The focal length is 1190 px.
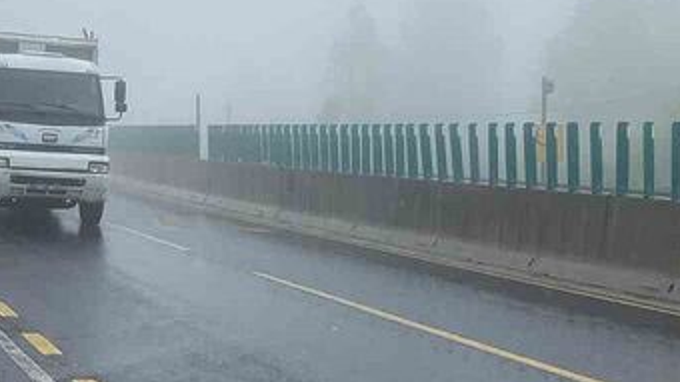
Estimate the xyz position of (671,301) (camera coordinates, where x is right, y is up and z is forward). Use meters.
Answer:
(3.25, -1.09, 12.43)

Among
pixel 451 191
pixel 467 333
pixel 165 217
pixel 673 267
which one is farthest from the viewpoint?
pixel 165 217

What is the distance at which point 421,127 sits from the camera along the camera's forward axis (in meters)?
19.7

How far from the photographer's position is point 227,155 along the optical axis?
2871cm

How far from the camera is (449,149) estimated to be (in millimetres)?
18505

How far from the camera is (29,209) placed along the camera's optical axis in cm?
2312

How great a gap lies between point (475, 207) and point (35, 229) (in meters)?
7.40

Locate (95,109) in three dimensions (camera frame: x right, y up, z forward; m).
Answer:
(-4.01, 1.34, 19.20)

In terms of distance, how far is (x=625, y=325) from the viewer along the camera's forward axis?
10939 mm

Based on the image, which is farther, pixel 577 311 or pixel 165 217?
pixel 165 217

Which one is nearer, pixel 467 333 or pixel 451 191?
pixel 467 333

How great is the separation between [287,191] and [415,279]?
914 centimetres

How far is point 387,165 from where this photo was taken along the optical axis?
67.4ft

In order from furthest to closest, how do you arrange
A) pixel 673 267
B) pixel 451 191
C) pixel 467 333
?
pixel 451 191
pixel 673 267
pixel 467 333

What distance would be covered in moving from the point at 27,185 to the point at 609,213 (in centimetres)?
905

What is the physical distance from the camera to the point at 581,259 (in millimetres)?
13990

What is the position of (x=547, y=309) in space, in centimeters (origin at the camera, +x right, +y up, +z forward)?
(196, -113, 1185)

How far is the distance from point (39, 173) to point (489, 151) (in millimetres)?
6836

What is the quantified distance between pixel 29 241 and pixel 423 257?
571 cm

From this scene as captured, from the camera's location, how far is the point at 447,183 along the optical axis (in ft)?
56.4

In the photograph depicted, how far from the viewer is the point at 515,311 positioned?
1167 centimetres

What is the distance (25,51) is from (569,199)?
1140 centimetres

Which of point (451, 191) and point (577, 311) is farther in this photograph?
point (451, 191)
